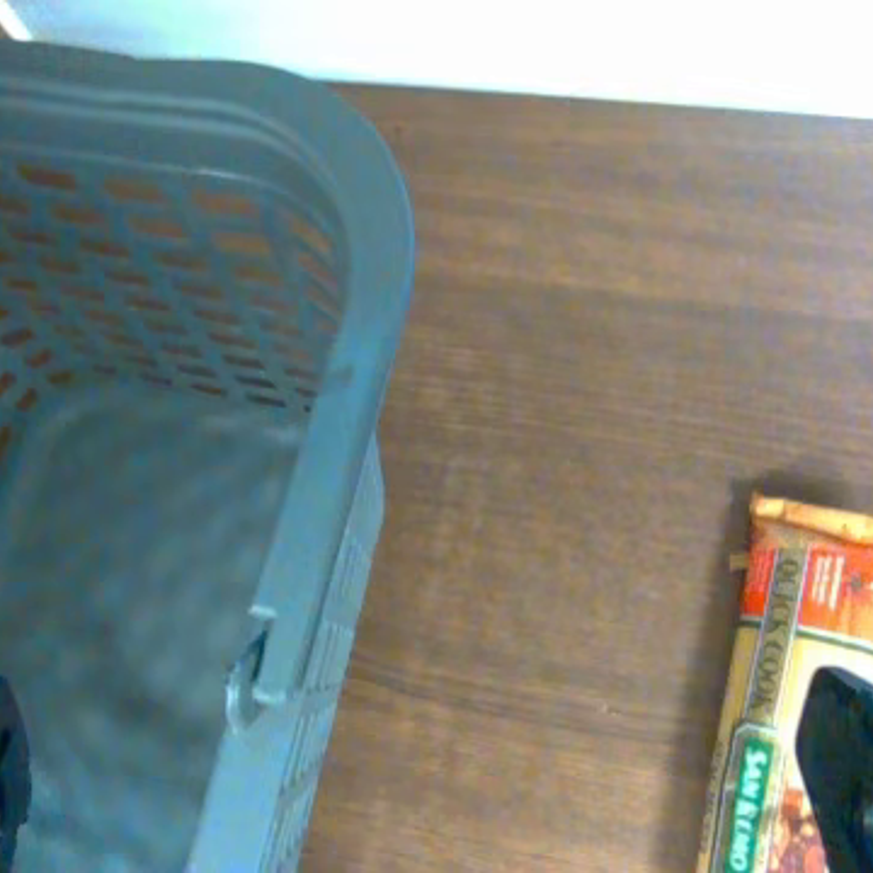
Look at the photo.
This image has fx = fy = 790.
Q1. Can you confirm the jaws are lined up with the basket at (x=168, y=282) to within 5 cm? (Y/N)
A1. N

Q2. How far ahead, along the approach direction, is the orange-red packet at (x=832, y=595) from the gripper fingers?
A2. 25.1 cm

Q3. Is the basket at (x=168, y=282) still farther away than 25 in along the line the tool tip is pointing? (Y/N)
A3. N

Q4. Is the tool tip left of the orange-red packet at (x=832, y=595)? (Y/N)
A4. Y

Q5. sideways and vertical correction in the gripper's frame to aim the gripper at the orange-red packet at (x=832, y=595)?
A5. right 21.1 cm and down 17.4 cm

